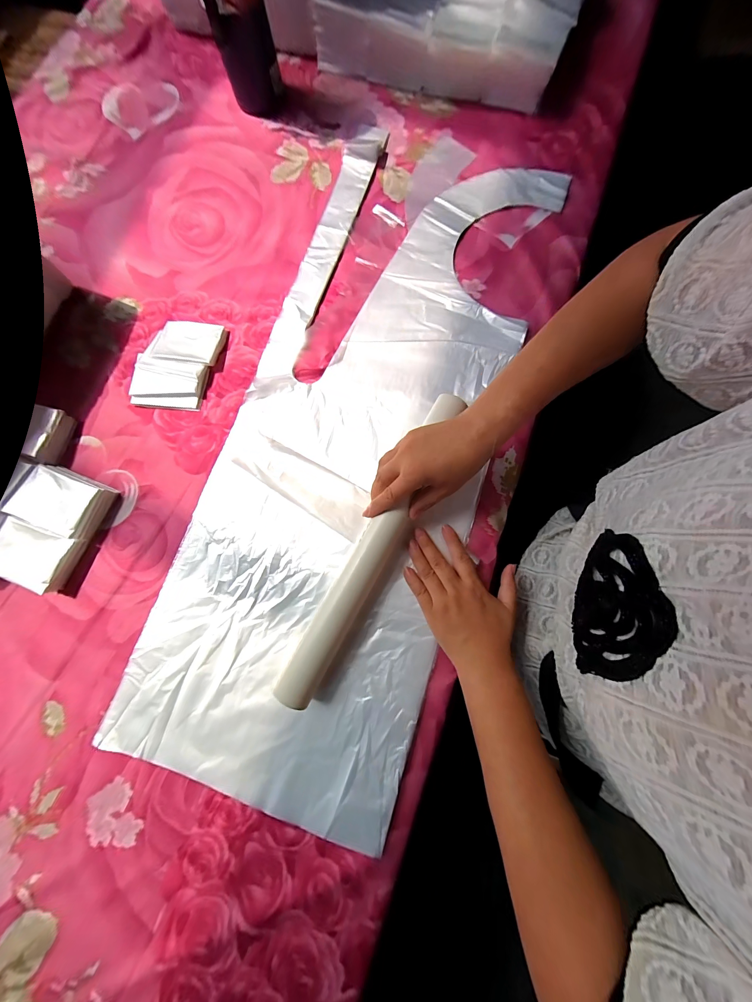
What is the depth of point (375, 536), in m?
0.320
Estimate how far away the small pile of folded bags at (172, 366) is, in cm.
41.0
